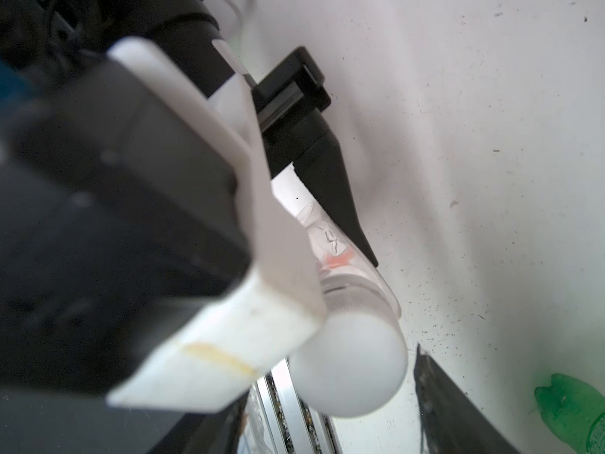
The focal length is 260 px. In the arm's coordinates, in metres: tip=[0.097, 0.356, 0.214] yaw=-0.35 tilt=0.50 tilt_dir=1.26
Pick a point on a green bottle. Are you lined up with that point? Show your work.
Green bottle: at (601, 428)
Going straight down, the gripper lands at: (337, 276)
Offset right in the image ≈ 0.245 m
Offset up in the image ≈ -0.117 m
Image right, in the arm's axes = (cos(yaw), sin(yaw)) = (cos(-0.35), sin(-0.35)) = (0.939, -0.343)
Image up, in the arm's axes = (-sin(yaw), cos(yaw)) = (0.343, 0.939)
Move = offset right × image right + offset up × image up = 0.245 × (0.939, -0.343) + (-0.117) × (0.343, 0.939) = (0.190, -0.194) m
New position = tip + move = (0.097, 0.356) + (0.190, -0.194) = (0.287, 0.162) m
Distance to move = √(0.190² + (-0.194)²) = 0.272 m
Lined up (within 0.02 m)? 0.272 ≥ 0.02, so no
